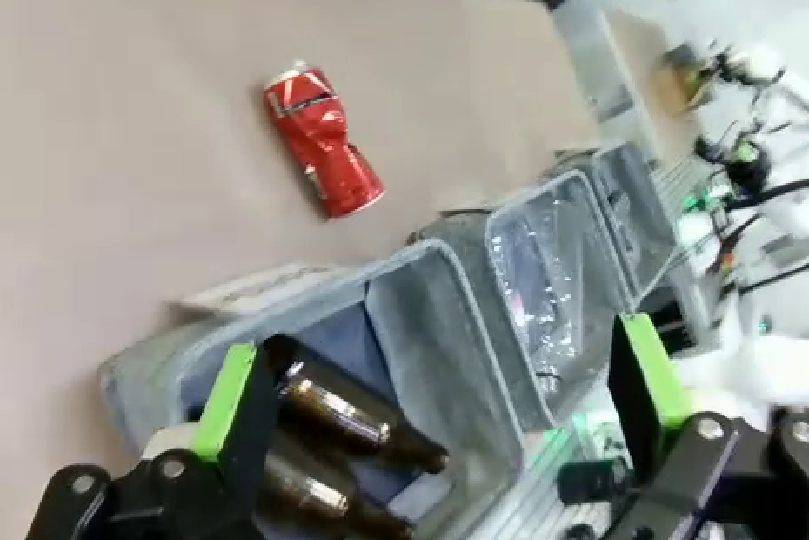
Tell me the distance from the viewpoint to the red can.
around 19.9in
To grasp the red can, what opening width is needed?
around 1.9in
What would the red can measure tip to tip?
around 5.0in
